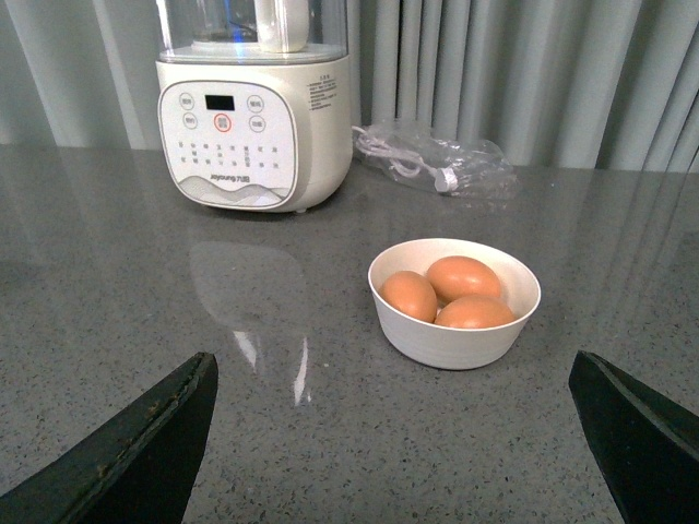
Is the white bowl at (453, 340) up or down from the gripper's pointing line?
down

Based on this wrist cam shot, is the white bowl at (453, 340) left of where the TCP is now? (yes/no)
no

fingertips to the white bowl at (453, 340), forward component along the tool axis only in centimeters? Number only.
13.1

